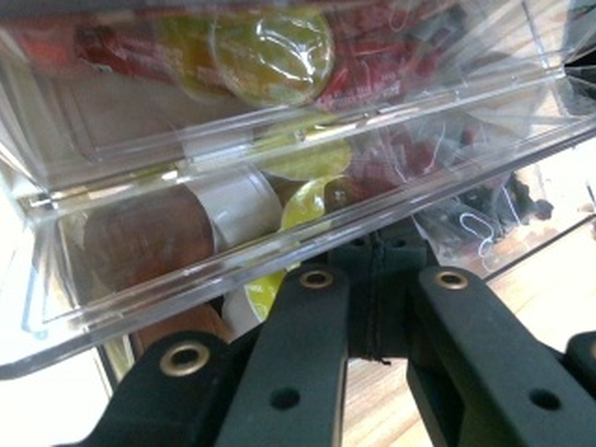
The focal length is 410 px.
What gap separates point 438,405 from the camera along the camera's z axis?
0.07 meters

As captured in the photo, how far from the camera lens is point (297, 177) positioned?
0.17 metres

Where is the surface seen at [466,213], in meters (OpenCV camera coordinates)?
(0.098, -0.006, 0.227)

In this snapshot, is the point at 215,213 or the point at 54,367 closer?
the point at 215,213

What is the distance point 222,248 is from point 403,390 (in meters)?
0.14

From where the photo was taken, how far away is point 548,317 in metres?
0.27

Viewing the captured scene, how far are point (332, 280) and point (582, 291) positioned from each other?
292 mm

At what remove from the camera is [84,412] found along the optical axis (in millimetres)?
201

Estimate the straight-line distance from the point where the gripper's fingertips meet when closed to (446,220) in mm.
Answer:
138

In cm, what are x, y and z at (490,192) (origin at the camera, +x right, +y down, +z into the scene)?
(11.5, -1.8, 23.2)

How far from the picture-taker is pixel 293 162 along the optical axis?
174 millimetres

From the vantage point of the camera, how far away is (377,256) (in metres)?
0.09

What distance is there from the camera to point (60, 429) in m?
0.20

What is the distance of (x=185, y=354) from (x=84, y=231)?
0.08 metres

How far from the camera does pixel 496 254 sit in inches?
8.73

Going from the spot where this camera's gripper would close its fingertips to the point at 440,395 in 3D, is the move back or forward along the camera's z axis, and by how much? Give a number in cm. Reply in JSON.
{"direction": "back", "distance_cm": 4.0}

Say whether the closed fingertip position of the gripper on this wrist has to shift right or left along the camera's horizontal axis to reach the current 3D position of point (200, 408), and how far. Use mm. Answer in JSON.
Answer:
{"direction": "left", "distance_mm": 27}

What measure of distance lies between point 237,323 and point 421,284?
0.350 ft

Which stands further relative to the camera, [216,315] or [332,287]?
[216,315]

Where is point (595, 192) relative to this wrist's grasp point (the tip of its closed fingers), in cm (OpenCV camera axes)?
(25.9, -2.4, 24.0)

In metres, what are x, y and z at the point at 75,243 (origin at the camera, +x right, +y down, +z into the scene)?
(-0.065, 0.006, 0.125)

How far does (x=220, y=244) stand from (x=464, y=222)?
13.9 cm

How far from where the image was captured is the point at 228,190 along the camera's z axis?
0.567ft

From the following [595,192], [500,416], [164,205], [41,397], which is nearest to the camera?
[500,416]

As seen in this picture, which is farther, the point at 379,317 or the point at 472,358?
the point at 379,317

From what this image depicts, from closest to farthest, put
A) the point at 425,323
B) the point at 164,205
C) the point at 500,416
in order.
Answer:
the point at 500,416, the point at 425,323, the point at 164,205

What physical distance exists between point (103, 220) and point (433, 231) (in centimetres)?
16.4
